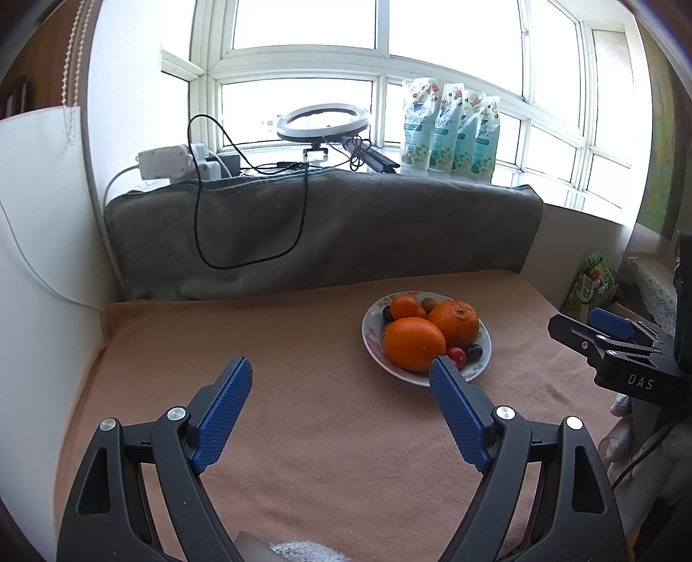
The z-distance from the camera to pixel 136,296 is 36.2 cm.
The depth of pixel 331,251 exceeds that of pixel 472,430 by 32.1 cm.
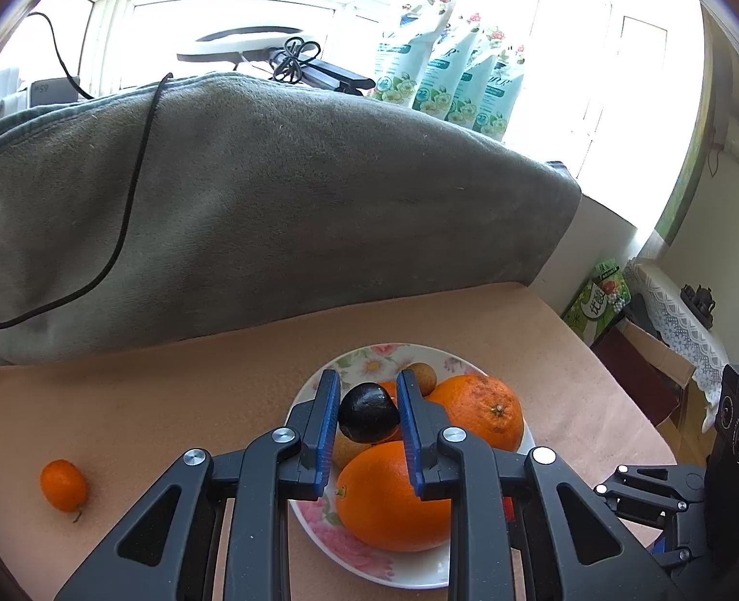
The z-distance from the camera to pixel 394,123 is 17.6 cm.
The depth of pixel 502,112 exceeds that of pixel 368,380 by 17.9 cm.
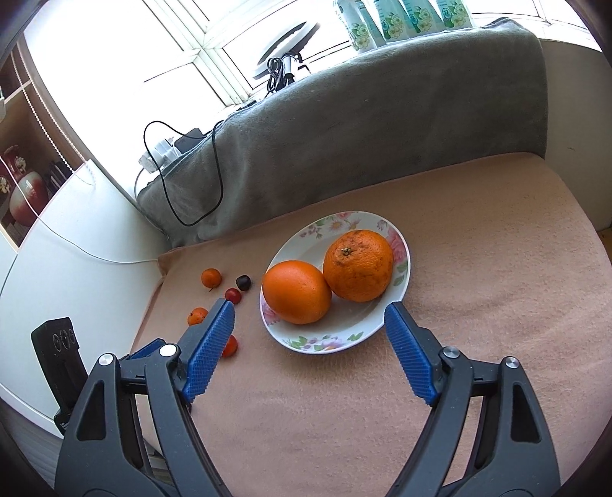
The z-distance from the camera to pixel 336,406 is 17.6 cm.
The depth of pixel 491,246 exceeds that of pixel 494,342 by 5.4 cm.
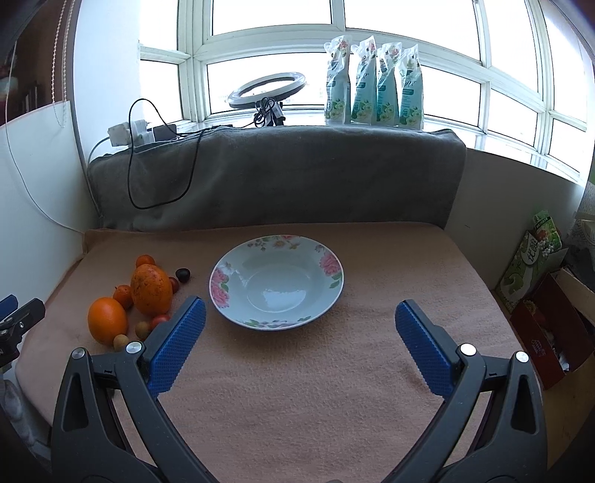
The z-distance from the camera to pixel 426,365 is 7.0 cm.
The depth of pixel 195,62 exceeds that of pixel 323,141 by 46.8 cm.
